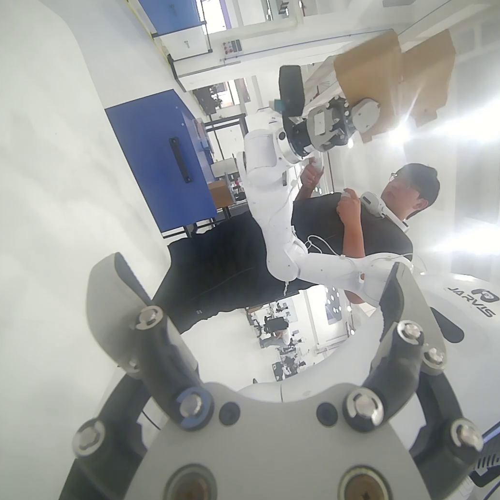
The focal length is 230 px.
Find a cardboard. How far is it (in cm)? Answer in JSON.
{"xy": [411, 82], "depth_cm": 31.2}
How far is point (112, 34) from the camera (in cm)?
234.0
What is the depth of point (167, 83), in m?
4.444
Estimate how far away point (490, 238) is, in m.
4.047
